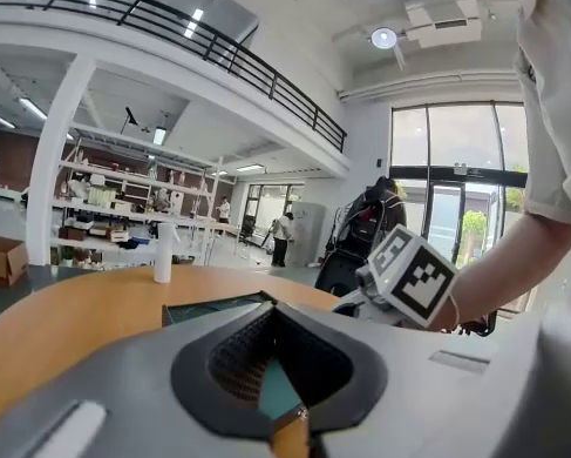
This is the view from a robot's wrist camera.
Given the spot at pixel x=304, y=222 and the spot at pixel x=205, y=79, return the one closer to the camera. spot at pixel x=205, y=79
How far are the spot at pixel x=221, y=105 and the spot at pixel x=304, y=222 from each other (m)? 3.32
Is the camera more than 8 m away from the spot at pixel x=315, y=139? Return a boolean. false
Which lies at a shorter distance from the camera: the spot at pixel x=251, y=121 or the spot at pixel x=406, y=80? spot at pixel x=251, y=121
